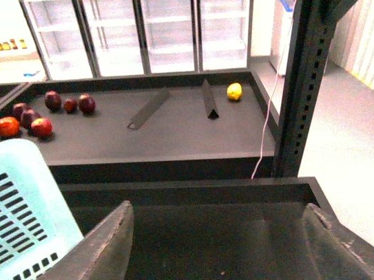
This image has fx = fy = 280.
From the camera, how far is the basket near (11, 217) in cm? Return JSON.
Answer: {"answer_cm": 36.2}
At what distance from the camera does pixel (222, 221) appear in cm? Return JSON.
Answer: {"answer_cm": 69.4}
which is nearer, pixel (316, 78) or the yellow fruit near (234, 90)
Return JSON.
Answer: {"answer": "pixel (316, 78)"}
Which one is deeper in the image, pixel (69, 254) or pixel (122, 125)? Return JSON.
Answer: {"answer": "pixel (122, 125)"}
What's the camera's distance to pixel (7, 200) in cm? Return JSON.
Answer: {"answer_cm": 34.6}
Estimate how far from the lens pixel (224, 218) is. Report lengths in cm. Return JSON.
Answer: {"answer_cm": 70.2}
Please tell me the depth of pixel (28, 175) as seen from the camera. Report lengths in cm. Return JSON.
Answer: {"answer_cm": 33.9}
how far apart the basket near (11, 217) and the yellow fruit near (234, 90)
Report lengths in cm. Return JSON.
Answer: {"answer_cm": 104.4}
